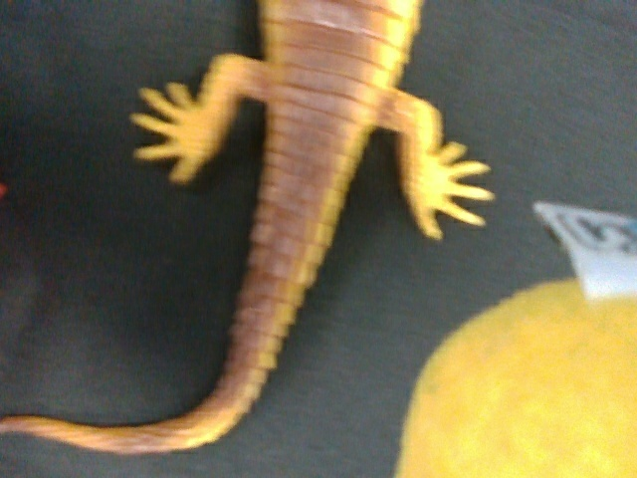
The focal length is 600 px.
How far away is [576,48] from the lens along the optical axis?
0.179 metres

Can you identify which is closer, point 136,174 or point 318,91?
point 318,91

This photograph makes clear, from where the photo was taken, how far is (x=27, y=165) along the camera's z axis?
18.3 cm

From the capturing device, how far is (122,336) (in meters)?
0.184

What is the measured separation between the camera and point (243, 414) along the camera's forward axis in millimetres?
183

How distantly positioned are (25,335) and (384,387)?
0.359ft

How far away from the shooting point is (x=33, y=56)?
0.182m

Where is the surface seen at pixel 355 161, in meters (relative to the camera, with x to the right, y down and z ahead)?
(0.011, -0.023, 0.181)

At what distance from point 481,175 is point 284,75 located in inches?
2.60

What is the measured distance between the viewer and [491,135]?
0.180 metres

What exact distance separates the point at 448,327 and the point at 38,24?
15.2 cm

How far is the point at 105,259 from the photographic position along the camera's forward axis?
0.602ft

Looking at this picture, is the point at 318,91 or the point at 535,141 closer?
the point at 318,91

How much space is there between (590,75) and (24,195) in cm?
17.2

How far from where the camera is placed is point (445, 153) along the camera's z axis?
0.178 metres

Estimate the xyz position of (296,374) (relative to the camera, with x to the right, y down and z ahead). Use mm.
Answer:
(-7, 41, 183)

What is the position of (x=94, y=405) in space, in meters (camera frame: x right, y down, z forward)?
(-0.068, 0.050, 0.184)

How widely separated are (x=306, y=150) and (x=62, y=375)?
10.1cm

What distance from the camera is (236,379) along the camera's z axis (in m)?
0.176

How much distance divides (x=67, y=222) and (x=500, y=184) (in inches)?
5.12

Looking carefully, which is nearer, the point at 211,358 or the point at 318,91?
the point at 318,91
